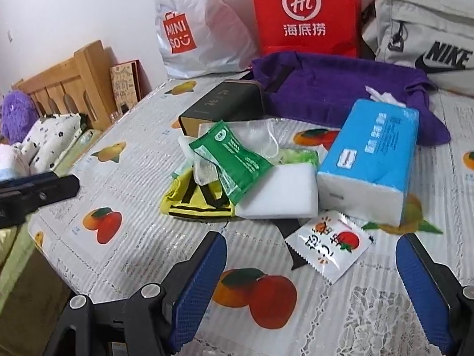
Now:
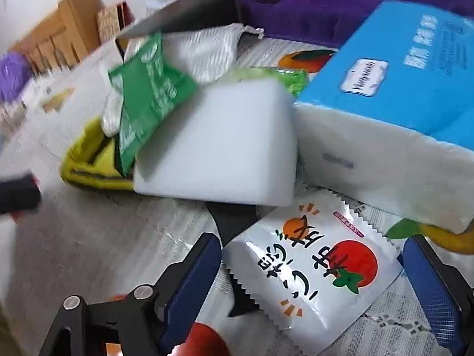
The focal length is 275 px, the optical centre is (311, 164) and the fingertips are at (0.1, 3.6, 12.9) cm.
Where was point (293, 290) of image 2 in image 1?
[322, 253]
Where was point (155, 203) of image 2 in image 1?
[239, 222]
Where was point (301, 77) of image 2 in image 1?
[315, 155]
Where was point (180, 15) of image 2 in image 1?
[230, 107]
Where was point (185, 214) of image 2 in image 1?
[260, 226]
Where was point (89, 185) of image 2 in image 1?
[187, 214]
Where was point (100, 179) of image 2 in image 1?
[197, 211]
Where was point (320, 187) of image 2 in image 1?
[329, 208]
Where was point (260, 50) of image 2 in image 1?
[280, 128]
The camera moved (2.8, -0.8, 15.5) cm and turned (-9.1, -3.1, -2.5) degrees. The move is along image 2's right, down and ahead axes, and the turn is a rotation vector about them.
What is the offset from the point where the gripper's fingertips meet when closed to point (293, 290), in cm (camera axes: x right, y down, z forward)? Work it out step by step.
Same point in image 1: (322, 253)
Lens distortion: large, but it mostly cancels out here
With the camera's turn undone = (322, 253) rotated by (9.1, 3.1, 2.5) degrees = (333, 208)
Shift in y = 208 − 290 = -82 px
Pixels from centre = 208 − 164 = 44 px
Depth = (focal length × move down − pixels from centre × move ahead) ÷ shift = (275 × (-0.8) − 44 × 15.5) ÷ (-82) = (-220 − 682) ÷ (-82) = -902 ÷ (-82) = 11.0 cm
Right of the camera ≈ -0.8 cm
Down from the camera ≈ 5.5 cm
From the fingertips = (right, down, depth) − fingertips = (-0.8, 5.5, 11.0) − (0.1, 3.6, 12.9) = (-0.9, 1.9, -1.9) cm
Between the fingers? maybe
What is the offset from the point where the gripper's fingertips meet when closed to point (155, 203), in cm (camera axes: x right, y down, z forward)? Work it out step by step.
Same point in image 1: (239, 222)
Lens distortion: too large to triangulate
Estimated depth ≈ 14.6 cm
Right of the camera ≈ -9.5 cm
Down from the camera ≈ 2.4 cm
From the fingertips = (right, down, depth) − fingertips = (-9.5, 2.4, 14.6) − (0.1, 3.6, 12.9) = (-9.6, -1.2, 1.7) cm
Between the fingers? no
